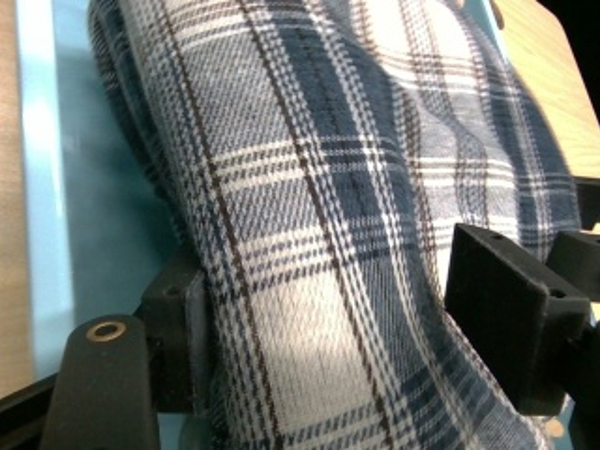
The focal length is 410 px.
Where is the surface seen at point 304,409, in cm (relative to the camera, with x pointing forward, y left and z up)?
(9.1, -0.1, -4.1)

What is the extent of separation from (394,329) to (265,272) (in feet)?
0.113

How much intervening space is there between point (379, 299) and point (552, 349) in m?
0.038

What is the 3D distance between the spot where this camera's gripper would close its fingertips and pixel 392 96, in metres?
0.047

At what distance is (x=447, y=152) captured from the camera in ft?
0.405

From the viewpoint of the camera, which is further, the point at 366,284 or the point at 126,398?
the point at 366,284

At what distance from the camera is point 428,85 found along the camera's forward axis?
13.4cm

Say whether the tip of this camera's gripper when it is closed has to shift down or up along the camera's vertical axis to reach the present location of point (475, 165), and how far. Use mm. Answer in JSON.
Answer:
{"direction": "up", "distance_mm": 26}

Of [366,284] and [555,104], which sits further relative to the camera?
[555,104]

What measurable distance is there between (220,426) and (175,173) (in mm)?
55

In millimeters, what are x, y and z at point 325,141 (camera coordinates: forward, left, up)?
(94, -6, 19)

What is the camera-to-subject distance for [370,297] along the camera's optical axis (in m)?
0.096

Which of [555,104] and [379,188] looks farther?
[555,104]

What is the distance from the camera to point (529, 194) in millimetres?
139

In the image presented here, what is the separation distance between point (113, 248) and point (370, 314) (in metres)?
0.110

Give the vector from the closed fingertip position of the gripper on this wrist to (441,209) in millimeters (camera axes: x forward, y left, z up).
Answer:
(8, -31, 12)

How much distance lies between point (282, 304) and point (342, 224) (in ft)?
0.075

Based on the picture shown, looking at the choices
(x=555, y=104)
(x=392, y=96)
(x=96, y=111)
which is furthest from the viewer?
(x=555, y=104)

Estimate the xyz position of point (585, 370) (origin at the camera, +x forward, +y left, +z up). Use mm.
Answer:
(64, -46, -23)

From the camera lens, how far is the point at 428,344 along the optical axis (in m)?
0.091

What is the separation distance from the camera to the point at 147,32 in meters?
0.092

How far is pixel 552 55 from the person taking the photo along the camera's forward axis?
544 millimetres

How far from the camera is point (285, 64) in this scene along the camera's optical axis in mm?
95

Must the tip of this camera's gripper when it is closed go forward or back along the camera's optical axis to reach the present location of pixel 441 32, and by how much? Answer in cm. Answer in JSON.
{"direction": "forward", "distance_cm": 2.5}

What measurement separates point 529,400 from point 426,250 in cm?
3.7

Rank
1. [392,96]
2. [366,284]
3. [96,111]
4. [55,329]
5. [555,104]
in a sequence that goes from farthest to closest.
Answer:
1. [555,104]
2. [96,111]
3. [392,96]
4. [366,284]
5. [55,329]

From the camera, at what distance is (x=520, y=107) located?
0.143 m
